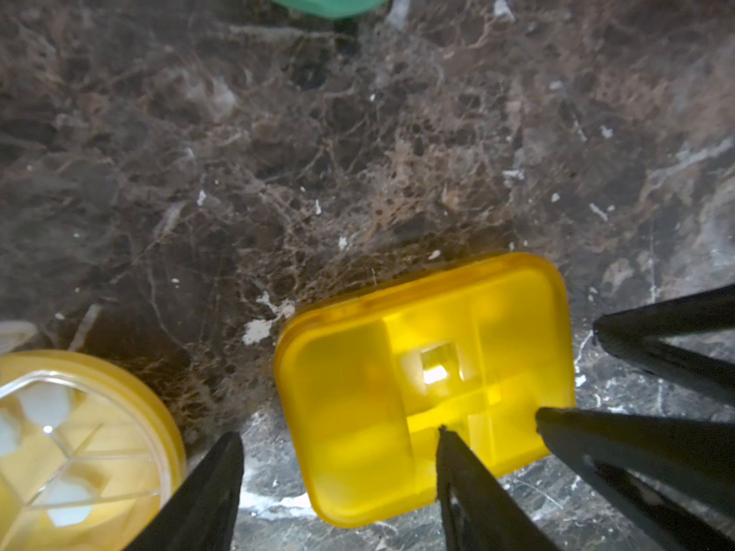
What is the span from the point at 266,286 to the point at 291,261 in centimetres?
1.2

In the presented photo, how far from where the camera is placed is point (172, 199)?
90 millimetres

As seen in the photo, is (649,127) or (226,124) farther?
(649,127)

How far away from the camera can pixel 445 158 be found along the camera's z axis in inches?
4.36

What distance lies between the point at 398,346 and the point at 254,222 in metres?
0.06

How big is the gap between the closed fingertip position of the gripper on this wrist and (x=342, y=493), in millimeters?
15

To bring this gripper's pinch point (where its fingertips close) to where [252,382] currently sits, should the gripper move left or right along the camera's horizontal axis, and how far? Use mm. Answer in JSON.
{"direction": "left", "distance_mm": 31}

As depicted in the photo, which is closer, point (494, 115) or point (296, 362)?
point (296, 362)

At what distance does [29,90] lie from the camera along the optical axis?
0.08 m

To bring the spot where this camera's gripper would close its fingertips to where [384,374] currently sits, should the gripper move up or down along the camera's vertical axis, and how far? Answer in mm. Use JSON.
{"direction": "up", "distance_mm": 22}

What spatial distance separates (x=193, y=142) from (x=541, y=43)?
12.1cm

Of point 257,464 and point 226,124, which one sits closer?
point 226,124

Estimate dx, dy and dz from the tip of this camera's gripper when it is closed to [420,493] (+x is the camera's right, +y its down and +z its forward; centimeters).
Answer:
(2.7, 1.8, 1.1)

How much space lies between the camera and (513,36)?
0.361 ft

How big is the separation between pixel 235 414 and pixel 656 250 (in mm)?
179

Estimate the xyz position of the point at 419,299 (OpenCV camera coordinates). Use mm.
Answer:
(15, 7, 97)

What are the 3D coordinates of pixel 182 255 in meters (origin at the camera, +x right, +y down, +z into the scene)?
(-0.059, -0.006, 0.093)

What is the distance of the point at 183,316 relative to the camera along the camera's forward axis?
3.77 inches

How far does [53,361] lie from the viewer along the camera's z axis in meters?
0.07

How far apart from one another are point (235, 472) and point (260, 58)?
0.12m

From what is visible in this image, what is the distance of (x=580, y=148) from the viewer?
124 mm

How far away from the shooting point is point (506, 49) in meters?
0.11

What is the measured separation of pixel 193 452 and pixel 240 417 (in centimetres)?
2.0

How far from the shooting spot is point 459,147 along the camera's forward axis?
0.11 metres

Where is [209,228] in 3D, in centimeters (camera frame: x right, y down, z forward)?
(-5.0, -1.4, 9.4)
